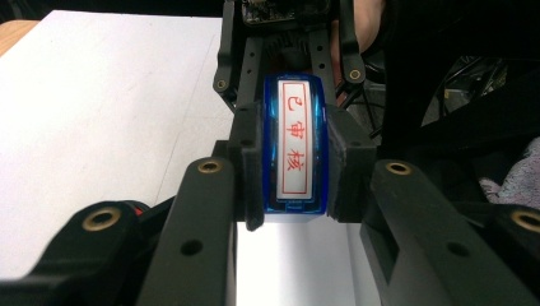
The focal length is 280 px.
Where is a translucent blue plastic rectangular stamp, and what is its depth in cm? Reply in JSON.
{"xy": [294, 148], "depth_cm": 10.7}
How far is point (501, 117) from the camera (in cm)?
29.1
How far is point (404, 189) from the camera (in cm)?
7.2
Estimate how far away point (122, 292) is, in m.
0.06
